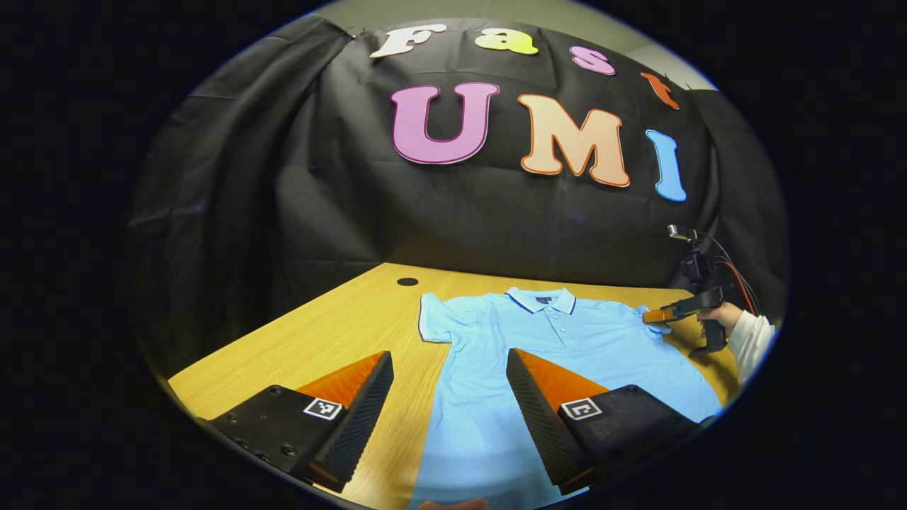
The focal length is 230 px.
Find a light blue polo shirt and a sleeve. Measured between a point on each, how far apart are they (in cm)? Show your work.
Light blue polo shirt: at (590, 335), depth ≈ 32.6 cm
Sleeve: at (445, 316), depth ≈ 38.0 cm
Difference across the image ≈ 25.7 cm
Depth difference = 38.0 - 32.6 = 5.4 cm
Total distance = sqrt(difference across the image^2 + depth difference^2) = sqrt(25.7^2 + 5.4^2) = 26.3 cm
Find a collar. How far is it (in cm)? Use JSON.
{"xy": [562, 303], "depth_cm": 44.4}
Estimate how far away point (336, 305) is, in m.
0.39
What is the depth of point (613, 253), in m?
0.55
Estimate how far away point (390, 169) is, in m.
0.57
